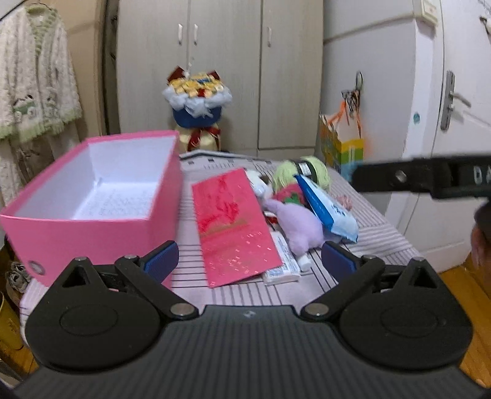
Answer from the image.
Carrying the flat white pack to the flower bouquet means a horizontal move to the left in the frame.
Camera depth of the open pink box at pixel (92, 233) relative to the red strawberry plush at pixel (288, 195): closer.
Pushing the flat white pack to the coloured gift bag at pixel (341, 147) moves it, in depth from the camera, farther
